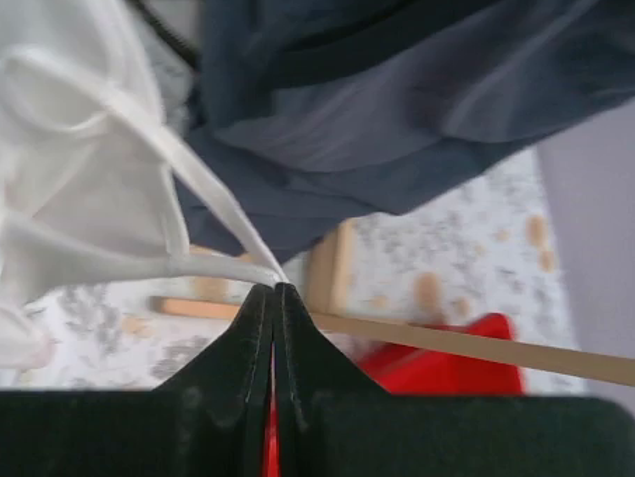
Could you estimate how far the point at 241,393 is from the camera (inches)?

Around 3.0 inches

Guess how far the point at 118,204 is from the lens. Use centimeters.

Around 18.0 centimeters

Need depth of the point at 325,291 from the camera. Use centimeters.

Around 45.1 centimeters

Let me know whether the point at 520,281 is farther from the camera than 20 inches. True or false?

True

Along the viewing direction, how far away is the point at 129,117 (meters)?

Around 0.153 meters

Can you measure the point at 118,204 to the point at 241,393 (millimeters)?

Around 124 millimeters

